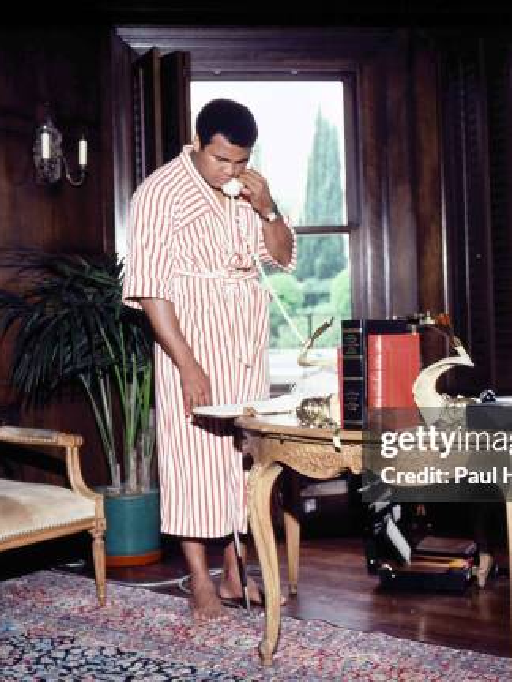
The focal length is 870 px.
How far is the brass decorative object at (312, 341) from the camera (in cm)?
246.9
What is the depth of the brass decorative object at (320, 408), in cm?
230.5
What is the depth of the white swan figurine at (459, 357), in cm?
217.8
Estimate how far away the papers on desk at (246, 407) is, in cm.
254.9
